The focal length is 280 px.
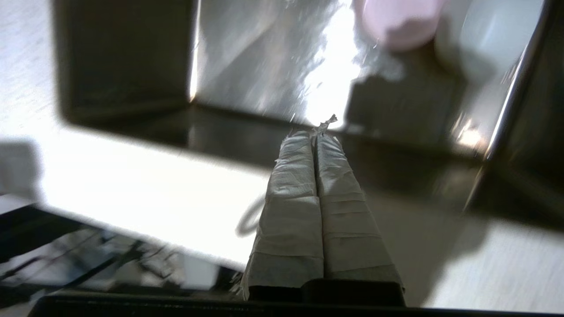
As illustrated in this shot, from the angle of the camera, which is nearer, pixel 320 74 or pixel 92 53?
pixel 92 53

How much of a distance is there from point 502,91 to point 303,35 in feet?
0.930

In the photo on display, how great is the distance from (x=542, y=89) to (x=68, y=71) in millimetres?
515

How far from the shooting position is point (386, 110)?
1.369 ft

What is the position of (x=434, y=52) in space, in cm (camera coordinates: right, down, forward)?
(20.8, -14.7, 38.7)

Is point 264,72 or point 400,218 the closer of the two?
point 400,218

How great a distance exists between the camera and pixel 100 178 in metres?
0.285

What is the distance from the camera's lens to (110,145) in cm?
27.3

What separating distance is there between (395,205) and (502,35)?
0.271m

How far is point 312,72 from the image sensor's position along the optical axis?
1.424 feet

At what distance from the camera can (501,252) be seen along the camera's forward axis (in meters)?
0.212

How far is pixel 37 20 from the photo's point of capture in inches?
10.20

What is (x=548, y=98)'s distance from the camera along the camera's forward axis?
1.021 ft

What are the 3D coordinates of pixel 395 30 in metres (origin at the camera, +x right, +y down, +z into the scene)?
(0.150, -0.171, 0.376)

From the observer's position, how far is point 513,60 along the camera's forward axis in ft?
1.132

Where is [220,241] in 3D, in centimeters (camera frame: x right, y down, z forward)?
(-6.0, 7.9, 27.1)

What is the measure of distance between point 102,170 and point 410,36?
0.396 m

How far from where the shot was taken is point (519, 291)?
0.216m

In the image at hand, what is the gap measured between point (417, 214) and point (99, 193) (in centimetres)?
30.2

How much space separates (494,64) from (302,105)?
0.834 feet

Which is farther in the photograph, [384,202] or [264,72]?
[264,72]
